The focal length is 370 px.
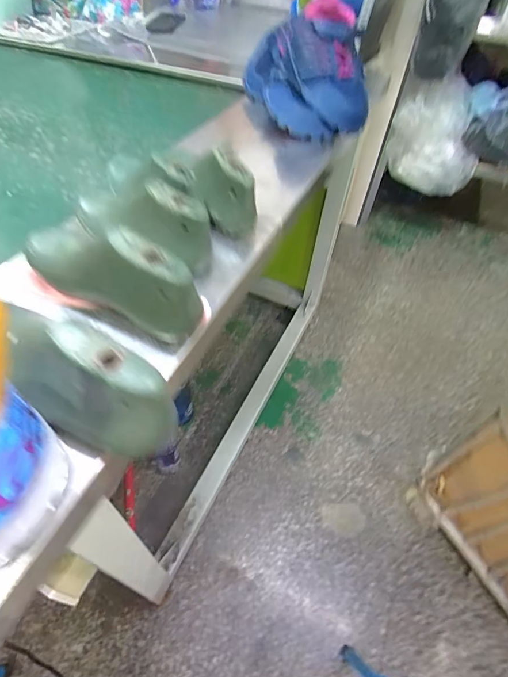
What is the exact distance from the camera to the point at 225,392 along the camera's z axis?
1.127 metres

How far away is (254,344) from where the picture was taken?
127.3cm

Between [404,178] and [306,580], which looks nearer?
[306,580]

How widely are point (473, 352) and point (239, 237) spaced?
1.174 meters

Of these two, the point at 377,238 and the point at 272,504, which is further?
the point at 377,238

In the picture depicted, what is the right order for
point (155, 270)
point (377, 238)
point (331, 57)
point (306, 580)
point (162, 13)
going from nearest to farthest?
point (155, 270) → point (331, 57) → point (306, 580) → point (162, 13) → point (377, 238)

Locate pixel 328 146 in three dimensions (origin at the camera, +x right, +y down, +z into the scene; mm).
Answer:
(121, -316, 616)

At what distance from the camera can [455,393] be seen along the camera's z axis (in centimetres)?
121.0

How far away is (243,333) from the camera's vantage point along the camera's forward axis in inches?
50.93

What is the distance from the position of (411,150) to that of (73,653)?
1756 mm

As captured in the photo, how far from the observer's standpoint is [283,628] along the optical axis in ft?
2.568

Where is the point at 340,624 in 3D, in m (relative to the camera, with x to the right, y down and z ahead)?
(0.180, 0.603, 0.794)

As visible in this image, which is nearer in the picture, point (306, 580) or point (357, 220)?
point (306, 580)

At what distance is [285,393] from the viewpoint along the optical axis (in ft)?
3.765

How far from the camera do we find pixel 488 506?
0.686 m

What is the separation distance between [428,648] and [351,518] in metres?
0.271

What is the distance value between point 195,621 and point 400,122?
1646 millimetres

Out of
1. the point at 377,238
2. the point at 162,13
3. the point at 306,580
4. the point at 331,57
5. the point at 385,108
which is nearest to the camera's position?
the point at 331,57

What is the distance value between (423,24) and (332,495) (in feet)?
4.641

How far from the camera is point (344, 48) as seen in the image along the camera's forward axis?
0.604 metres

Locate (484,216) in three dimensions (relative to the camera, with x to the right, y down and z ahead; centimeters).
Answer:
(124.5, -66.2, 208.4)

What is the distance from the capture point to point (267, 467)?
1004mm

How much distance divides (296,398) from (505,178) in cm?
115.7
